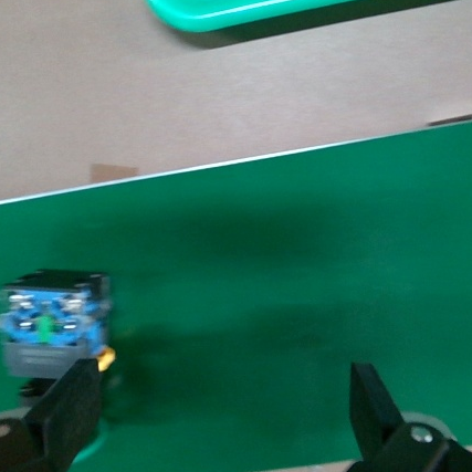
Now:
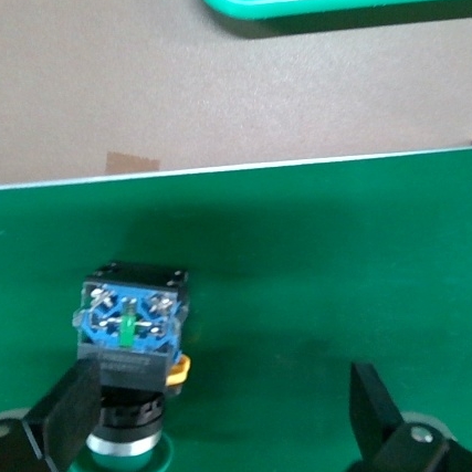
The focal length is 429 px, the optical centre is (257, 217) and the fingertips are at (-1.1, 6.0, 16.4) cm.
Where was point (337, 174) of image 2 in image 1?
[292, 166]
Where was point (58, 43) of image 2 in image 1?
[36, 69]
